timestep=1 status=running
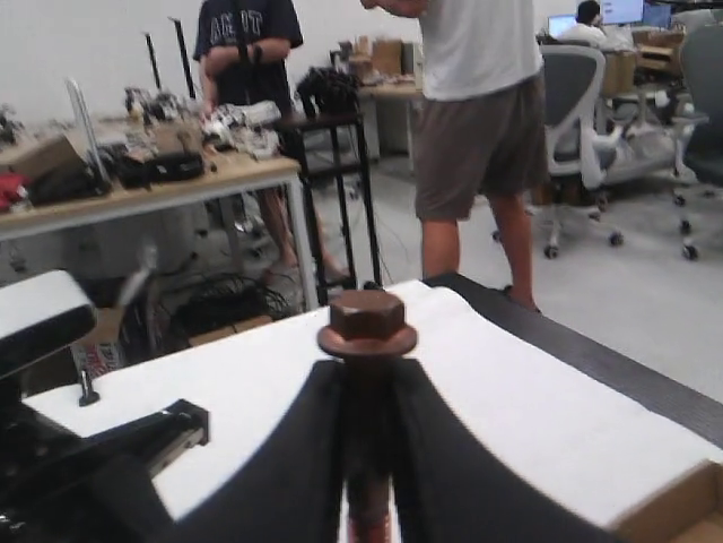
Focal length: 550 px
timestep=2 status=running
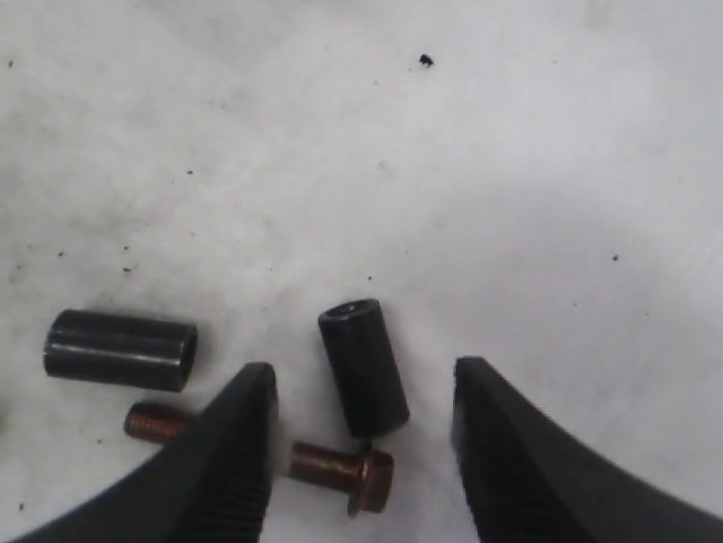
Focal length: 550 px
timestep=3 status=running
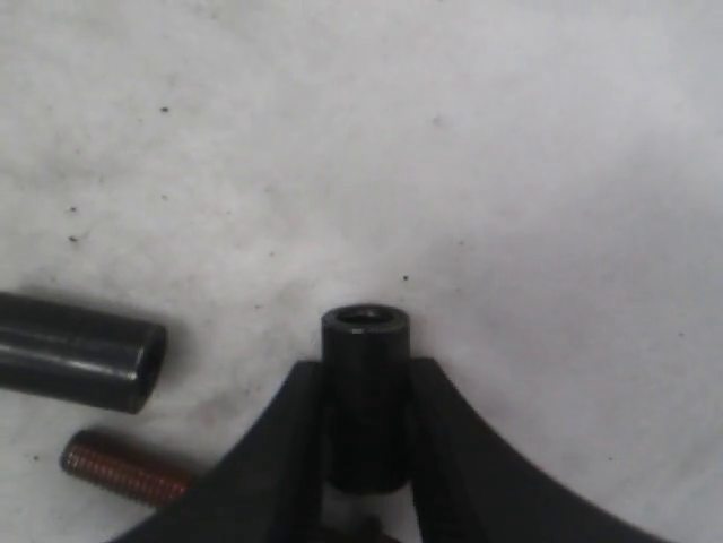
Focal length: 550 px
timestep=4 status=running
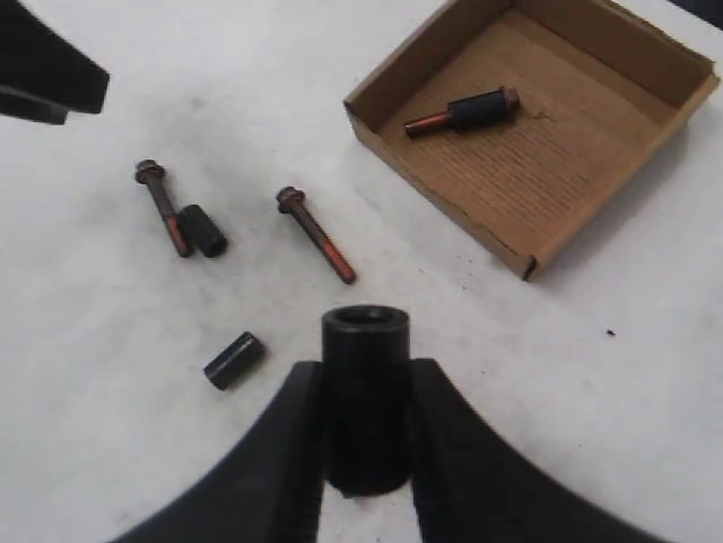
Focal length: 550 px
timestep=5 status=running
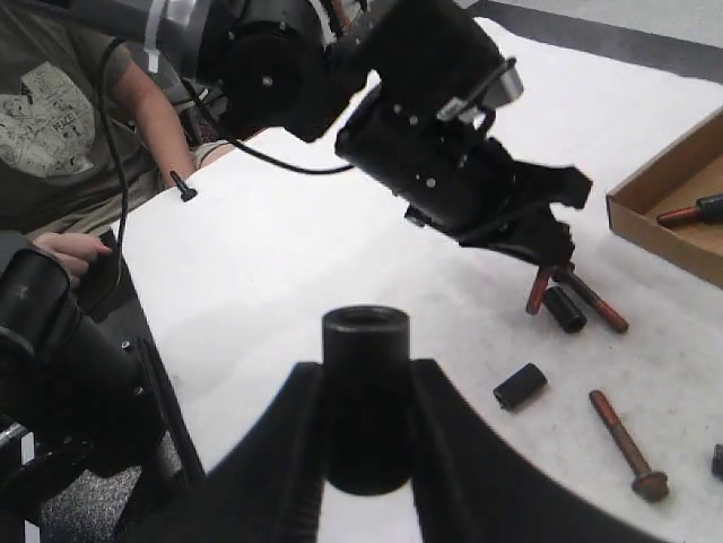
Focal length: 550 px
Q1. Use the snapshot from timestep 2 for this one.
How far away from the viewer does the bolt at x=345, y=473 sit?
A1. 0.15 meters

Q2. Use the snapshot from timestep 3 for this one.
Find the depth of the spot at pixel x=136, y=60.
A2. 0.11 meters

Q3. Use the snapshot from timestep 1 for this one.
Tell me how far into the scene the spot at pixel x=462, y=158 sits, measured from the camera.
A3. 1.69 meters

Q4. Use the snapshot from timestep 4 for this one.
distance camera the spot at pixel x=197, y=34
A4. 0.44 meters

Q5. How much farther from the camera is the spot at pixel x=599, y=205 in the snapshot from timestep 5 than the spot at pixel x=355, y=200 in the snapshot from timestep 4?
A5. 0.13 meters

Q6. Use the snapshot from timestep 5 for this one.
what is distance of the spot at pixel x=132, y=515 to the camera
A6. 0.43 meters

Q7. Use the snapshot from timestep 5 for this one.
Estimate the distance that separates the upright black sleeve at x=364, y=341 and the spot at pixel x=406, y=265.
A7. 0.42 meters

